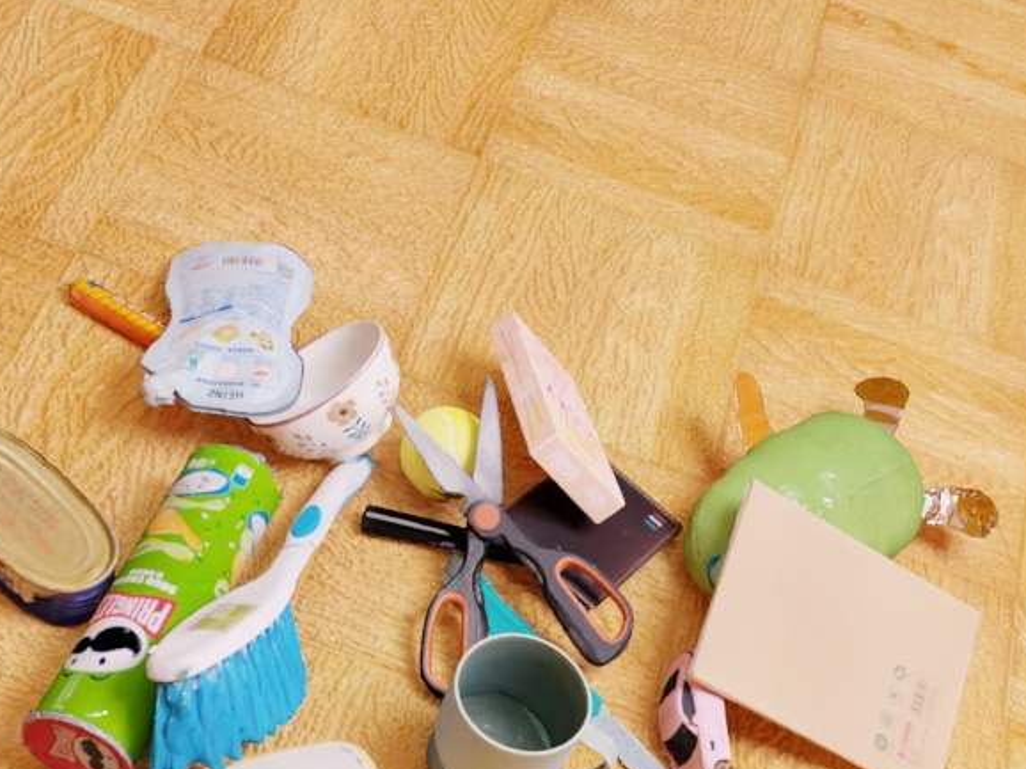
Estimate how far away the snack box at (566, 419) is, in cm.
114.6
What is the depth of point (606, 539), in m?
1.136
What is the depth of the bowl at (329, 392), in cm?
113.3
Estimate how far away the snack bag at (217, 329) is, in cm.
114.5
